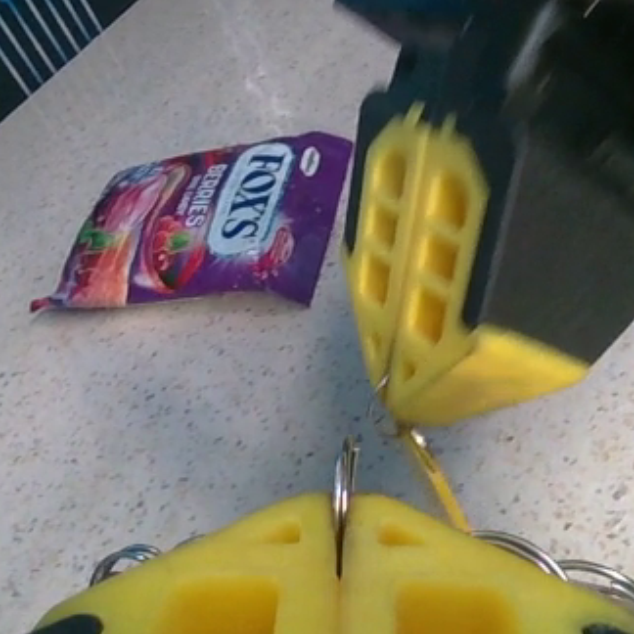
Measured from the fingertips, the candy packet is 318 millimeters away.
